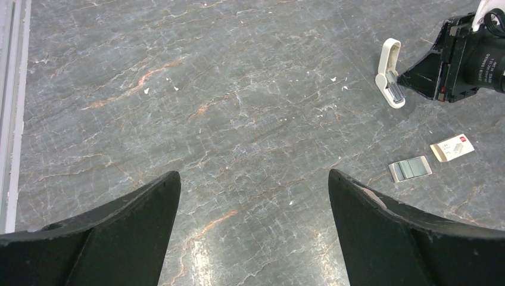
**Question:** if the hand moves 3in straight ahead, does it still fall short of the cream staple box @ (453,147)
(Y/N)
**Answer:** Y

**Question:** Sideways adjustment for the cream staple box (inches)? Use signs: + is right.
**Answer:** 12.4

